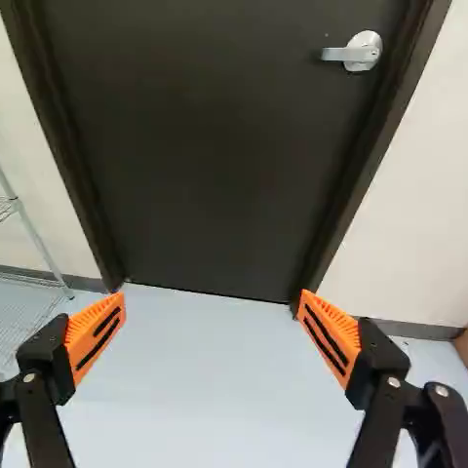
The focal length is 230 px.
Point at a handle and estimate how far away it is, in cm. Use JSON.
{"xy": [355, 52], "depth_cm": 53.0}
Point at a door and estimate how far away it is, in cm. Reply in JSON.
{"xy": [199, 146], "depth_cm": 73.3}
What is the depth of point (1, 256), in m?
1.146
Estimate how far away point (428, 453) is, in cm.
8.9
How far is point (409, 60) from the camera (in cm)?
47.5
